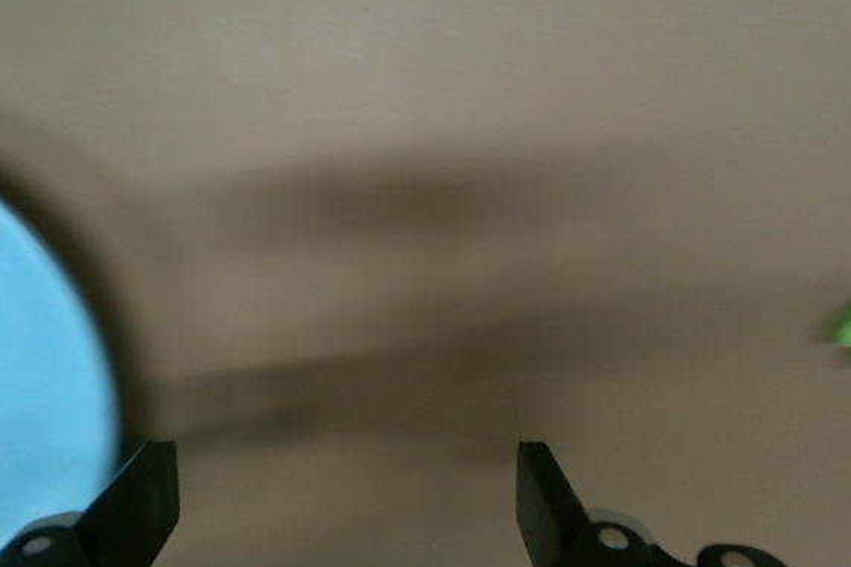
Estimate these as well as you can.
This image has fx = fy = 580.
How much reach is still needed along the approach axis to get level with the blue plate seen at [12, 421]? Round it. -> 4 cm.
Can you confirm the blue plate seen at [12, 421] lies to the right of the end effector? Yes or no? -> No.
